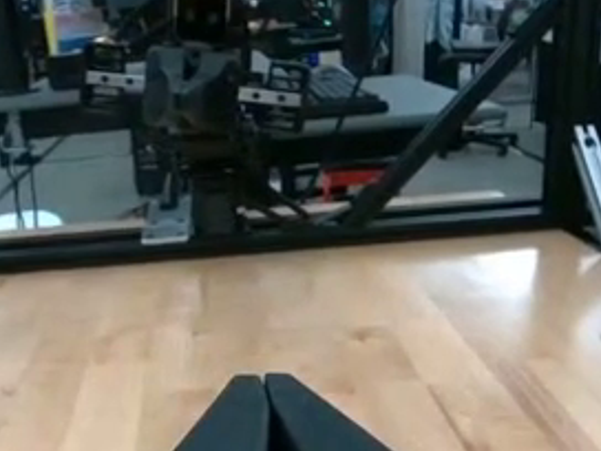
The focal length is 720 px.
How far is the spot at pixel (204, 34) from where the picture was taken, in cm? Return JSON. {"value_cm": 58}
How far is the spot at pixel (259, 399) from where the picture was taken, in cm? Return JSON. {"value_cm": 10}
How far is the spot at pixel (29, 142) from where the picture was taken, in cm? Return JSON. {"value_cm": 113}
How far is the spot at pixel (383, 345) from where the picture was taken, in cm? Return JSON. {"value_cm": 54}
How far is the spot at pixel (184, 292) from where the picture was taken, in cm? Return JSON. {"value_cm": 67}
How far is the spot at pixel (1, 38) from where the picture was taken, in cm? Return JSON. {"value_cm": 113}
